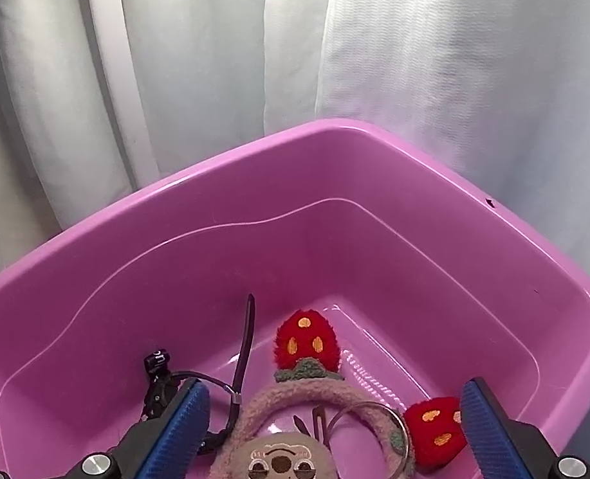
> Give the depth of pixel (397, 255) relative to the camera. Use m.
0.292 metres
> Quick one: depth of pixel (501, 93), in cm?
19.0 centimetres
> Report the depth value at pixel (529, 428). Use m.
0.076 metres
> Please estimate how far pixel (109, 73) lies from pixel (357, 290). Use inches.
12.4 inches
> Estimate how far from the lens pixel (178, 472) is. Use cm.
8.4 centimetres
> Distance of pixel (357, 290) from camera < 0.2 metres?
no
